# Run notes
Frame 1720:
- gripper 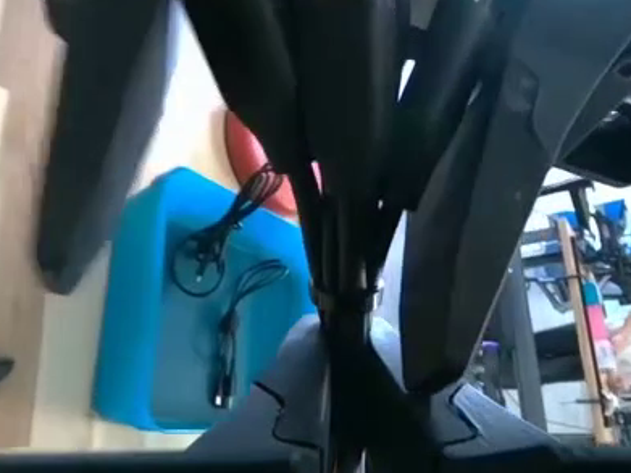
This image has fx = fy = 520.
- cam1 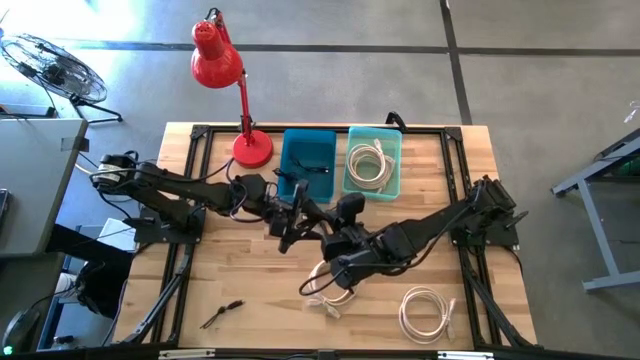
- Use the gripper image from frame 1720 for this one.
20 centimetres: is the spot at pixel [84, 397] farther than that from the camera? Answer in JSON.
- {"value": true}
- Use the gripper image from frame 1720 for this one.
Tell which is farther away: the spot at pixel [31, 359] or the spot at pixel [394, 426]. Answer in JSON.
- {"value": "spot at pixel [31, 359]"}
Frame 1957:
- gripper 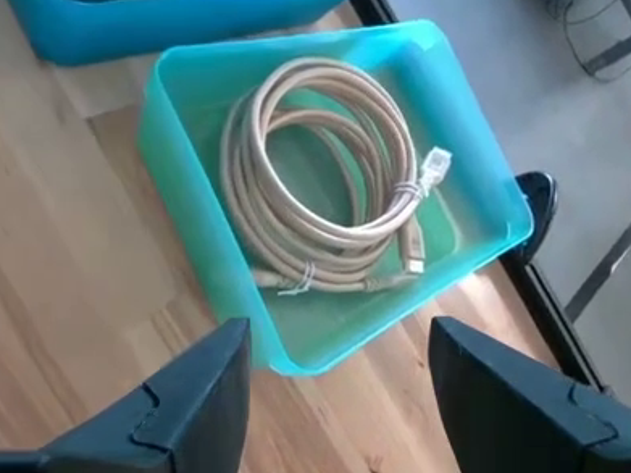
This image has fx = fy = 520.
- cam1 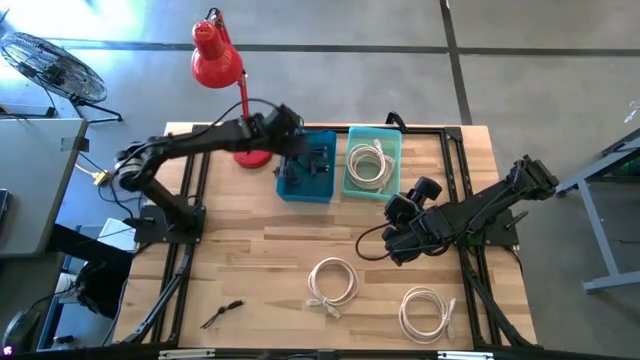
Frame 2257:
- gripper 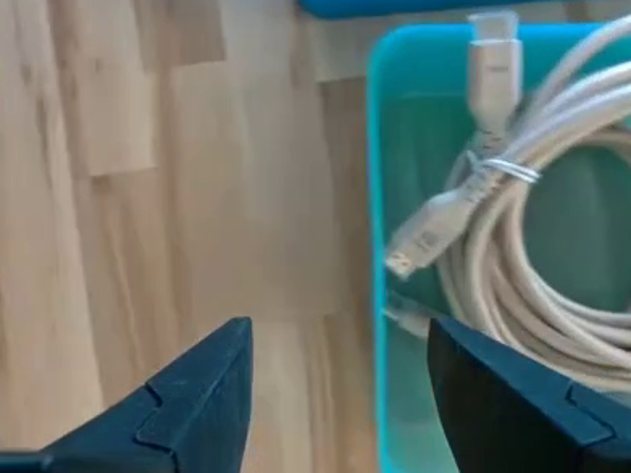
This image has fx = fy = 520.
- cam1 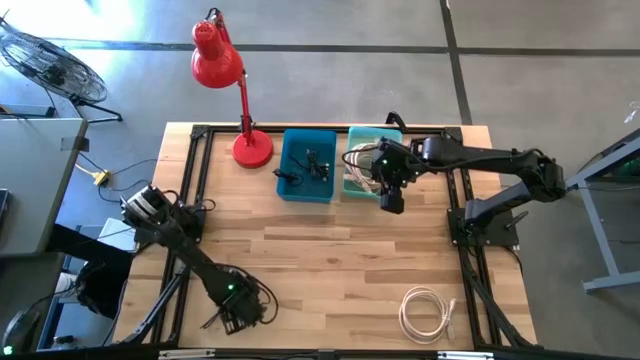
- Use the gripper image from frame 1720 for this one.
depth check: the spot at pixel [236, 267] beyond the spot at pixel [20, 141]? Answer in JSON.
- {"value": true}
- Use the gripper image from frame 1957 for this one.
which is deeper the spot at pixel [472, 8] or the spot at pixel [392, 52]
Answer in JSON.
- {"value": "spot at pixel [472, 8]"}
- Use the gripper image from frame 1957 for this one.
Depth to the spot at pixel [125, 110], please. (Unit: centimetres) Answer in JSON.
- {"value_cm": 32.5}
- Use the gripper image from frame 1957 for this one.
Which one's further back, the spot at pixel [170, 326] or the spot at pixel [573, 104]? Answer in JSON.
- {"value": "spot at pixel [573, 104]"}
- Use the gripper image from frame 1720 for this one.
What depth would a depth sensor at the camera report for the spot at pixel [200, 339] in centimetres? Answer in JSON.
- {"value_cm": 45.3}
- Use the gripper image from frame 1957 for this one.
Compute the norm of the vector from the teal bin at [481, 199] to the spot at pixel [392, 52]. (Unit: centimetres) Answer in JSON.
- {"value_cm": 14.0}
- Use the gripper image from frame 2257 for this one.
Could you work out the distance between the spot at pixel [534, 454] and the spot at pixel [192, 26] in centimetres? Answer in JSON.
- {"value_cm": 26.5}
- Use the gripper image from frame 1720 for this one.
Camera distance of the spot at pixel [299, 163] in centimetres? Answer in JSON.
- {"value_cm": 8.5}
